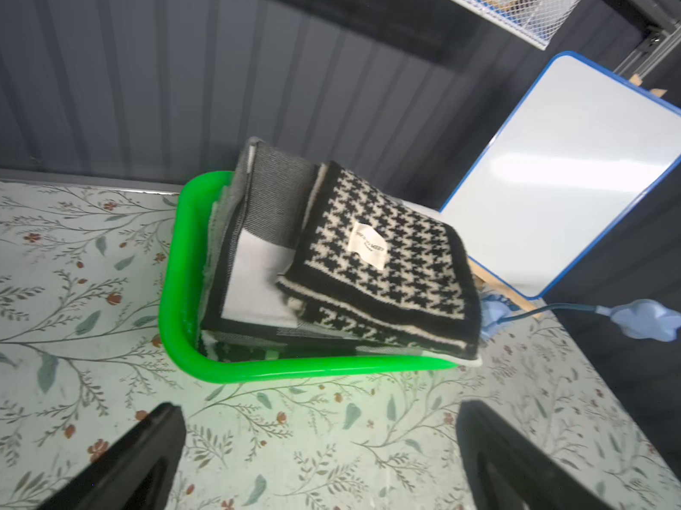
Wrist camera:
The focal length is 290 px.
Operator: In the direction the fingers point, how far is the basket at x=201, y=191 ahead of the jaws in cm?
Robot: 29.8 centimetres
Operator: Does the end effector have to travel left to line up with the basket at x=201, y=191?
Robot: Yes
